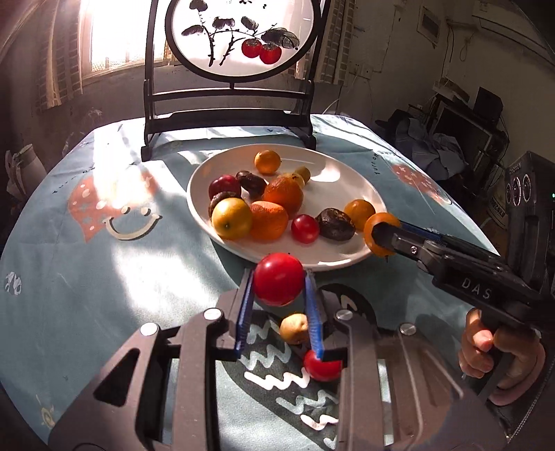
In this image, the depth of the point at (137, 126) is roughly 44.0 centimeters.
Along the camera's viewing axis, the point at (122, 107) is 71.0 centimeters out.
Measured point to point, the point at (206, 62) and the point at (410, 309) are 52.3 centimeters apart.
